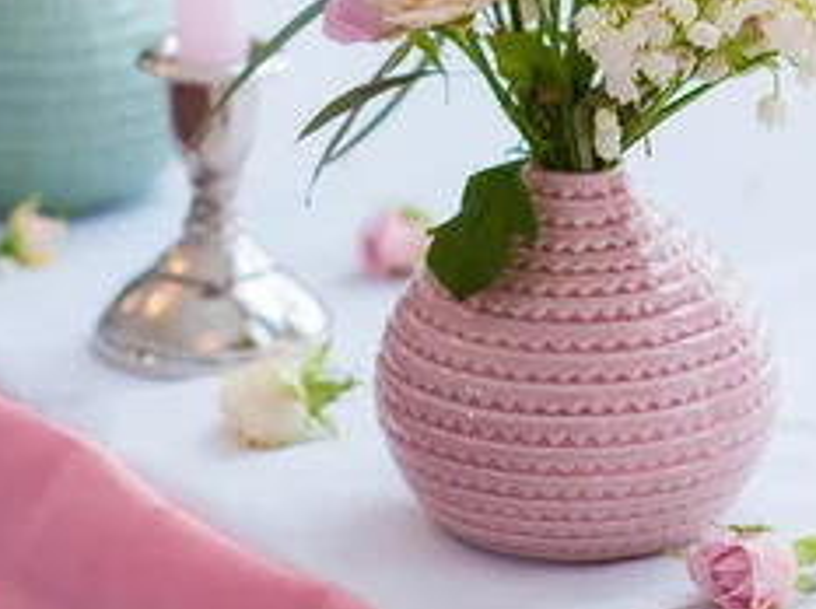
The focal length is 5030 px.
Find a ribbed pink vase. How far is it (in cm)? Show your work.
Position in the image: (583, 386)
Edge pixels: (404, 470), (751, 302)
Span in pixels = √((751 − 404)² + (470 − 302)²) = 386 px
Physical span ≈ 10.8 cm
Depth = focal length × physical span / span in pixels = 5030 × 10.8 / 386 = 140.7 cm
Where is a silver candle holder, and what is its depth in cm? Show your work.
Position in the image: (211, 250)
Edge pixels: (201, 372), (211, 68)
Span in pixels = √((211 − 201)² + (372 − 68)²) = 304 px
Physical span ≈ 9.7 cm
Depth = focal length × physical span / span in pixels = 5030 × 9.7 / 304 = 160.5 cm
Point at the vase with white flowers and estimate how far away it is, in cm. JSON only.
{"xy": [583, 75], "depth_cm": 141.2}
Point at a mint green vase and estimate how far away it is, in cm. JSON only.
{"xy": [29, 64], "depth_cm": 170.5}
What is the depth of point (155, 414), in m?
1.555
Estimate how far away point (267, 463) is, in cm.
151.2
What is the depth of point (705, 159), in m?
1.789
